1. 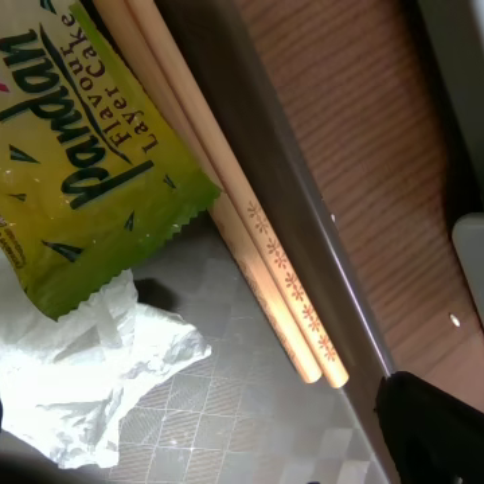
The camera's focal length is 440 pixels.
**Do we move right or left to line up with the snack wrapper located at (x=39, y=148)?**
left

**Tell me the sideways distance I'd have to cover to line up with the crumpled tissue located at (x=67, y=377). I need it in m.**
0.031 m to the left

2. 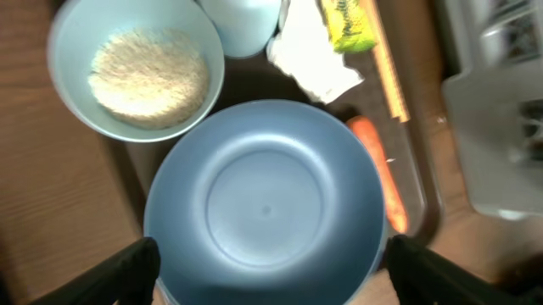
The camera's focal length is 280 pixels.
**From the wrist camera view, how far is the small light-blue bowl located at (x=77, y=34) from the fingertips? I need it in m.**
0.217 m

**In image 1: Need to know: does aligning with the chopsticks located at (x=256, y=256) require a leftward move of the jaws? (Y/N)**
N

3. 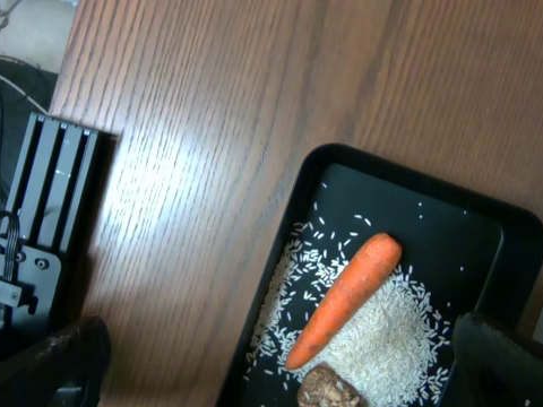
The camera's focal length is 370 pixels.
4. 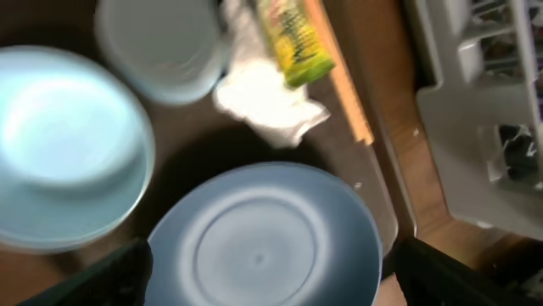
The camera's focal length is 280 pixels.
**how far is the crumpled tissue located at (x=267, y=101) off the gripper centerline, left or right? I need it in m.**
0.004 m to the left

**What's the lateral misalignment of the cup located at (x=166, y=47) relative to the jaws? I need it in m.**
0.054 m to the left

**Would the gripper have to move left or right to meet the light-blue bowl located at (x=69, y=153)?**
left

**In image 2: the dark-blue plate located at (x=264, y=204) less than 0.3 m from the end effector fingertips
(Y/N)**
Y

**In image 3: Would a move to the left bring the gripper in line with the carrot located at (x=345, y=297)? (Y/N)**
N

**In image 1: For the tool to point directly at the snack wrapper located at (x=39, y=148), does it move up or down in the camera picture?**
up

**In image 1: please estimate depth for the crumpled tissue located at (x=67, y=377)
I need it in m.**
0.113 m

